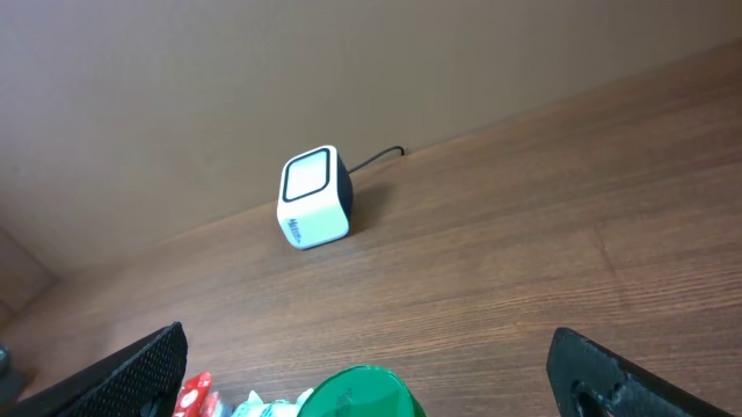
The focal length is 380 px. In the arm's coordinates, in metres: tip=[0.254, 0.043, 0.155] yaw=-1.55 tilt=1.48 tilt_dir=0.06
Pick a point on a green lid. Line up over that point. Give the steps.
Green lid: pixel (364, 393)
Spot straight below the gripper: below the picture
Offset right in the picture ≈ -0.040 m
Offset up in the picture ≈ 0.051 m
Picture right, in the arm's axes = (cos(yaw), sin(yaw)) = (cos(-1.55), sin(-1.55)) = (0.021, -1.000)
Picture up, in the arm's axes = (-sin(yaw), cos(yaw)) = (1.000, 0.021)
Move = offset right * picture right + offset up * picture up = -0.040 * (0.021, -1.000) + 0.051 * (1.000, 0.021) = (0.050, 0.041) m
New position = tip + move = (0.254, 0.043) + (0.050, 0.041) = (0.304, 0.084) m
Length of the move = sqrt(0.050^2 + 0.041^2) = 0.065 m
Lined up to begin with (within 0.02 m)? 0.065 >= 0.02, so no
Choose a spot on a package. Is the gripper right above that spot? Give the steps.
Package: pixel (194, 389)
Spot straight below the gripper: below the picture
Offset right in the picture ≈ -0.209 m
Offset up in the picture ≈ 0.121 m
Picture right, in the arm's axes = (cos(yaw), sin(yaw)) = (cos(-1.55), sin(-1.55)) = (0.021, -1.000)
Picture up, in the arm's axes = (-sin(yaw), cos(yaw)) = (1.000, 0.021)
Move = offset right * picture right + offset up * picture up = -0.209 * (0.021, -1.000) + 0.121 * (1.000, 0.021) = (0.117, 0.212) m
New position = tip + move = (0.254, 0.043) + (0.117, 0.212) = (0.371, 0.255) m
Length of the move = sqrt(0.117^2 + 0.212^2) = 0.242 m
Lined up (within 0.02 m)? 0.242 >= 0.02, so no
